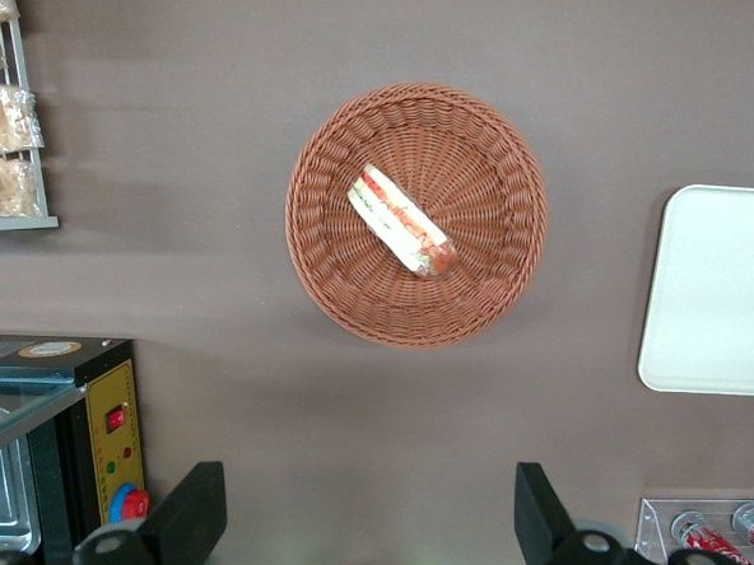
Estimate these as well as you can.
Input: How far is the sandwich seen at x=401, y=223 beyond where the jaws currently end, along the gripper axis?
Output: The sandwich seen at x=401, y=223: 36.4 centimeters.
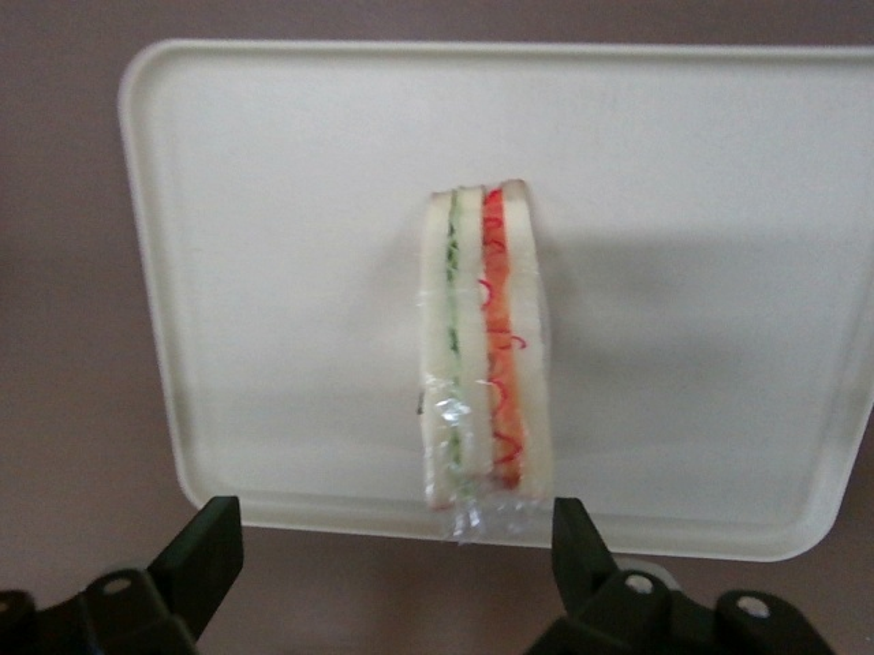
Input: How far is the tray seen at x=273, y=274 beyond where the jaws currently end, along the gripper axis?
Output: The tray seen at x=273, y=274: 13.1 centimeters.
